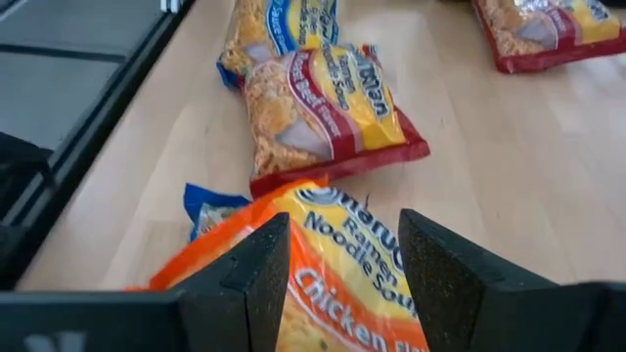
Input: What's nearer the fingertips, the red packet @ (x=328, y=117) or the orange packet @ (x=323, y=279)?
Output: orange packet
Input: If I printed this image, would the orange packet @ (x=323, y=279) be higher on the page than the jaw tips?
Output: no
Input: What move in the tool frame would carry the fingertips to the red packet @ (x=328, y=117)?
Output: left 0.002 m, up 0.021 m, forward 0.092 m
